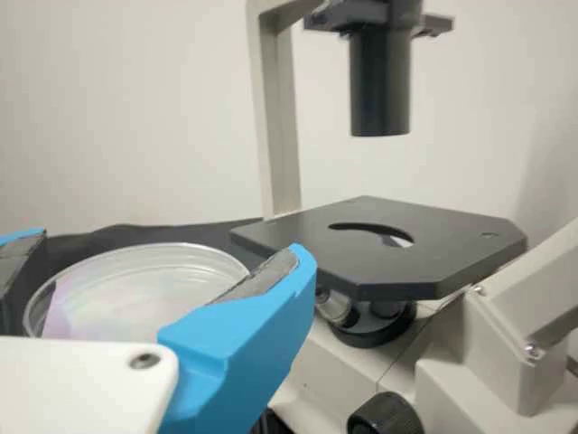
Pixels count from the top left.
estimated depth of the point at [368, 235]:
33.6 centimetres
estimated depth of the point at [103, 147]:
125.1 centimetres
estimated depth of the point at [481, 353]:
23.2 centimetres
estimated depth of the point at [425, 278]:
23.2 centimetres
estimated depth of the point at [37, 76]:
120.7 centimetres
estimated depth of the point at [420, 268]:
25.2 centimetres
